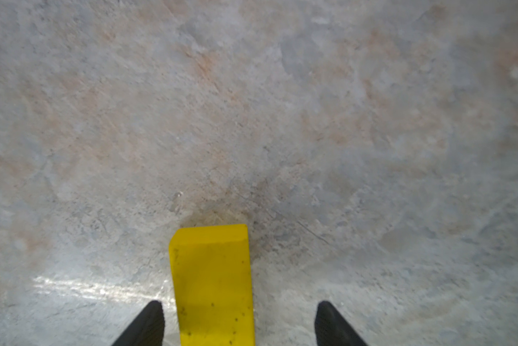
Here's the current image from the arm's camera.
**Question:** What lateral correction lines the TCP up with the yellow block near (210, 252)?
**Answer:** left 1.3 centimetres

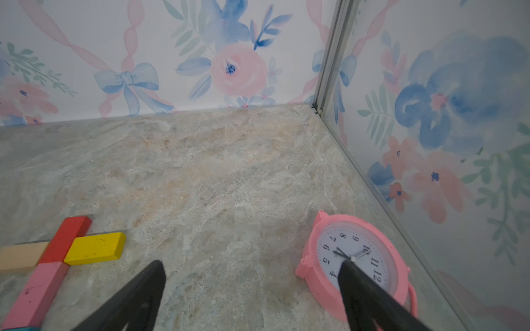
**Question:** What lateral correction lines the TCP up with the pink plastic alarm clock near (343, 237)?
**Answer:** right 11.6 centimetres

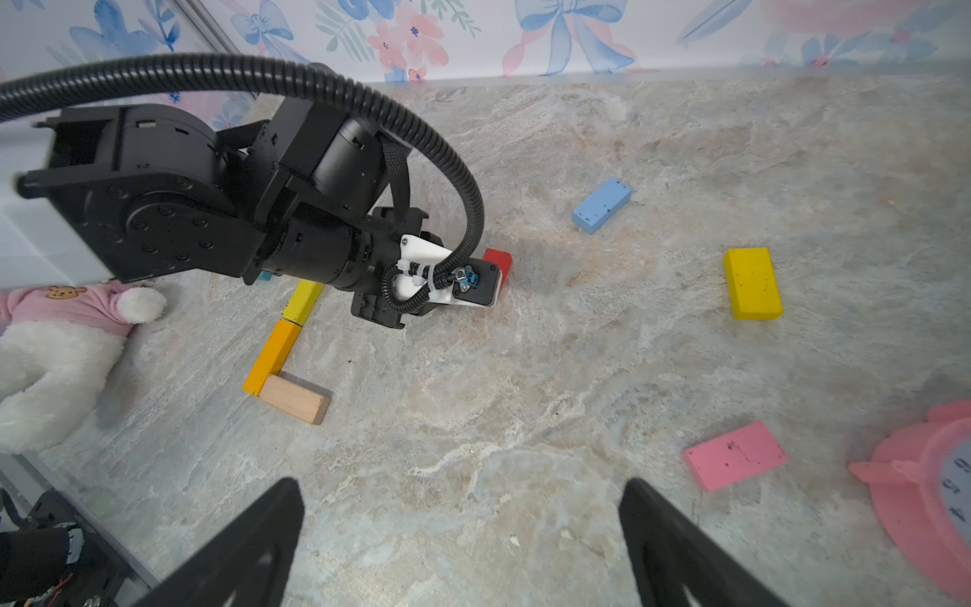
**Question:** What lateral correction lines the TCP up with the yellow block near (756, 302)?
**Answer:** right 25.4 centimetres

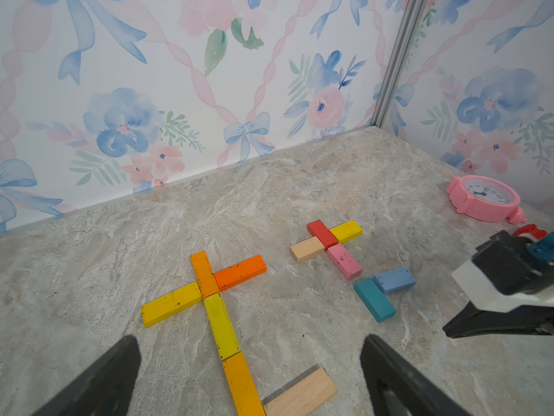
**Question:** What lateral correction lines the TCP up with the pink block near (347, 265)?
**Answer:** right 16.7 centimetres

